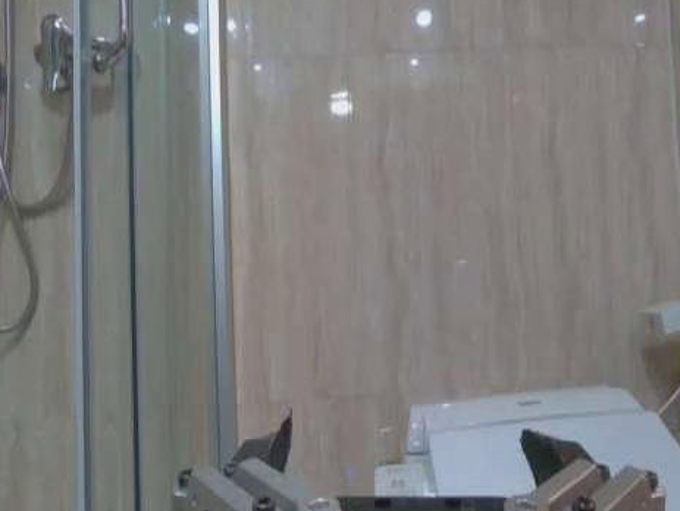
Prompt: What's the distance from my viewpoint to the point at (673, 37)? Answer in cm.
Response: Approximately 106.0 centimeters.

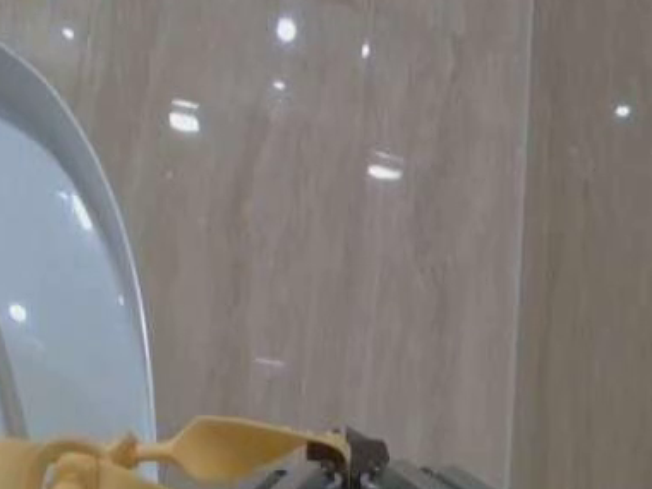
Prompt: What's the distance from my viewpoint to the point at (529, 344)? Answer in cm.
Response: Approximately 56.6 centimeters.

